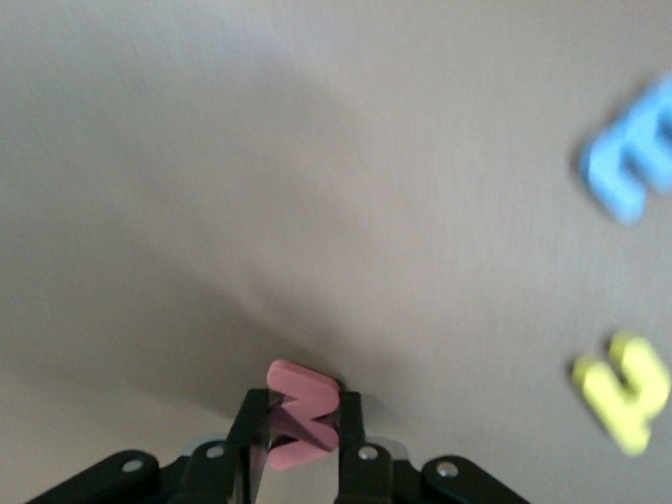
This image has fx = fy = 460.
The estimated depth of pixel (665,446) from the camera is 16 cm.
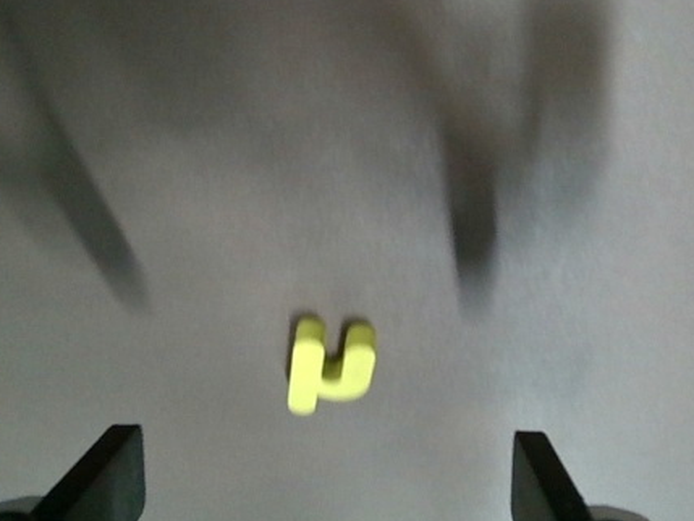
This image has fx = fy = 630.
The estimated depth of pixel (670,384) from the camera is 19 cm.
